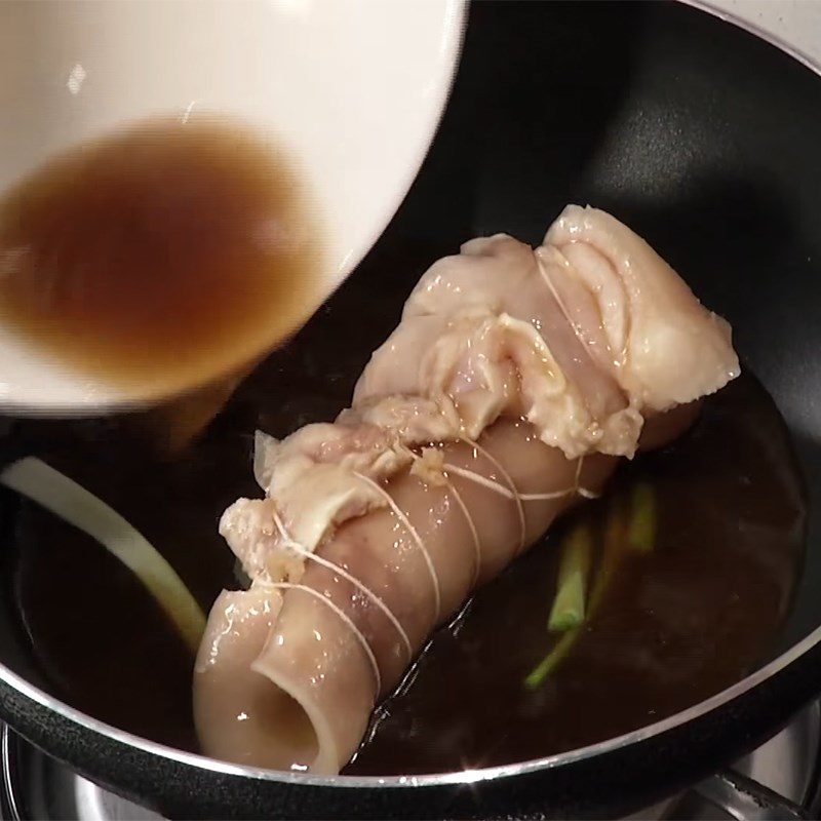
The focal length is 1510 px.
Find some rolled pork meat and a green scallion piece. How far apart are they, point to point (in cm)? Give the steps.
Rolled pork meat: pixel (440, 476), depth: about 48.5 cm
Green scallion piece: pixel (572, 581), depth: about 50.5 cm
Gap in the image plane: about 5.7 cm
Depth gap = 50.5 - 48.5 = 2.0 cm
Total distance = sqrt(gap in the image plane^2 + depth gap^2) = sqrt(5.7^2 + 2.0^2) = 6.0 cm
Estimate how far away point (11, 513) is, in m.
0.52
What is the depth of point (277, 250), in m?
0.57
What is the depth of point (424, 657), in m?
0.49
